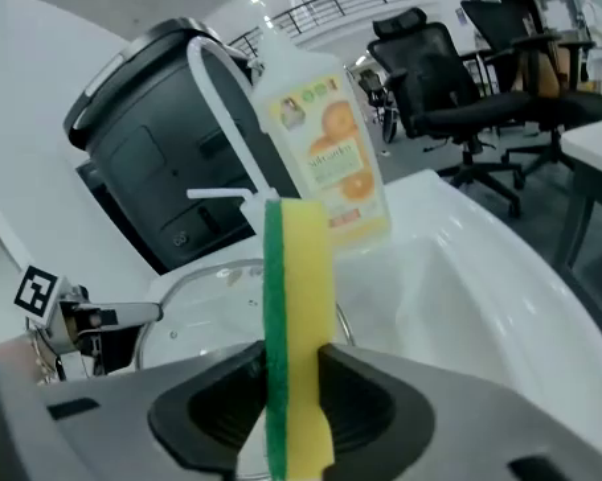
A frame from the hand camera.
[request] How far is it from the lid at x=217, y=303 over to the sponge at x=297, y=337?
(A) 29.9 centimeters (B) 6.3 centimeters (C) 13.7 centimeters
[reply] (A) 29.9 centimeters
[request] Check which of the sponge at x=297, y=337 and the lid at x=217, y=303 is farther from the camera.
(A) the lid (B) the sponge
[reply] (A) the lid
[request] how far behind the spot at x=245, y=286, depth-wise, is the spot at x=371, y=94?
(A) 303.9 centimeters (B) 599.0 centimeters
[reply] (A) 303.9 centimeters
[request] What depth does the camera see the spot at x=121, y=146 at?
(A) 39.2 centimeters (B) 20.2 centimeters (C) 76.2 centimeters (D) 148.0 centimeters
[reply] (A) 39.2 centimeters
